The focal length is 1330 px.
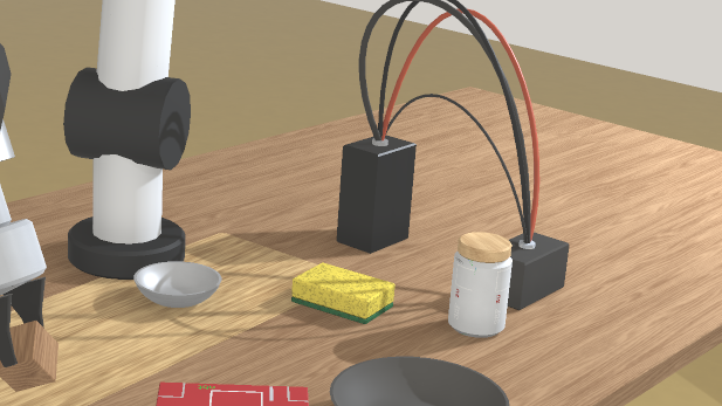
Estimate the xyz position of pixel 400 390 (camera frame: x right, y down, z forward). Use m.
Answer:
(0.039, 0.185, 1.316)

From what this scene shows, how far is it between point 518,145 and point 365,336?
287 millimetres

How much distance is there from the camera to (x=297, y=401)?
113.3 centimetres

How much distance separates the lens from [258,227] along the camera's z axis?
174.4 cm

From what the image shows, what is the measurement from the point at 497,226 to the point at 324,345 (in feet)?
1.535

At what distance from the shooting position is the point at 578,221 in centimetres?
185.4

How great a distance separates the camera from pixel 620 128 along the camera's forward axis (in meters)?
2.337

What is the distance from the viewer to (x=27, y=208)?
1750 millimetres

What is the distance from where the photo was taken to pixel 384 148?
5.474ft

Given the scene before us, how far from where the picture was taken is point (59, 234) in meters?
1.671

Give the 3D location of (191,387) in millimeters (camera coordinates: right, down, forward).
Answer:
(-146, 159, 1143)

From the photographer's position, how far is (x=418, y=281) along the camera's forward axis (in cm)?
160.9

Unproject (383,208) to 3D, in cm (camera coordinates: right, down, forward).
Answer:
(2.8, 0.7, 167.7)

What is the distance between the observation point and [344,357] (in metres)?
1.398
